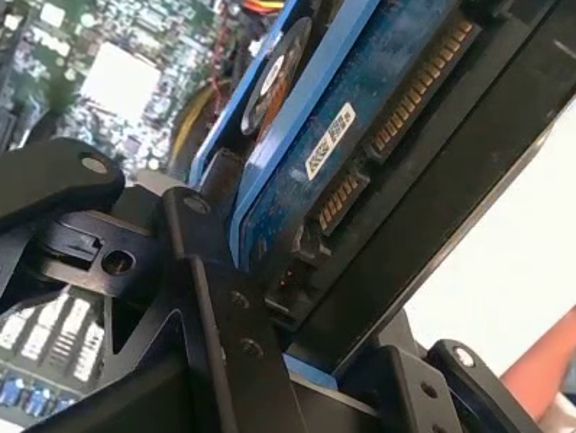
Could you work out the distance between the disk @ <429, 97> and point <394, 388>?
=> ~4.9 cm
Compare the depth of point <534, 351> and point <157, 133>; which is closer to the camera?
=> point <157, 133>
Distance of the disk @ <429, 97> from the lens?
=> ~9.4 cm
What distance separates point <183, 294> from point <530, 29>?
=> ~6.6 cm
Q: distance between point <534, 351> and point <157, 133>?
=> ~78.3 cm
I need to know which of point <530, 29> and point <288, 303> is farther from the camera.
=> point <288, 303>
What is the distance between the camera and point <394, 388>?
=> ~9.8 cm
